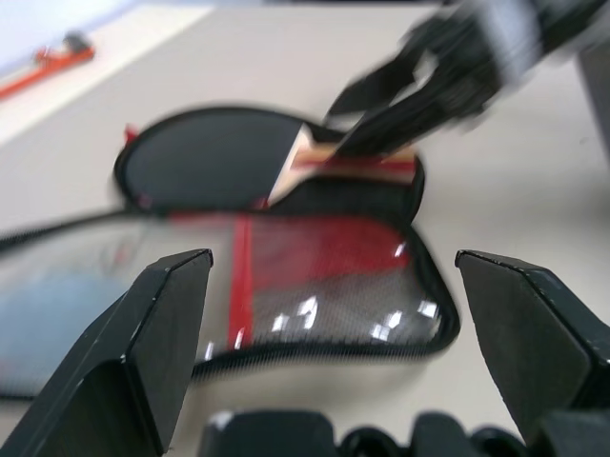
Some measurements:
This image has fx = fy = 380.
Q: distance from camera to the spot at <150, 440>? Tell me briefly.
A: Around 6.7cm.
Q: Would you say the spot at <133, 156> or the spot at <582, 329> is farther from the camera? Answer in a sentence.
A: The spot at <133, 156> is further away.
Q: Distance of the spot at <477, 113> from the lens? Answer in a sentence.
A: I'd estimate 21.9cm.
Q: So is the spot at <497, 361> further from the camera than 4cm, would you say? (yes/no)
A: Yes
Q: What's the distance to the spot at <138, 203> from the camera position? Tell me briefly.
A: Somewhere near 30.3cm.
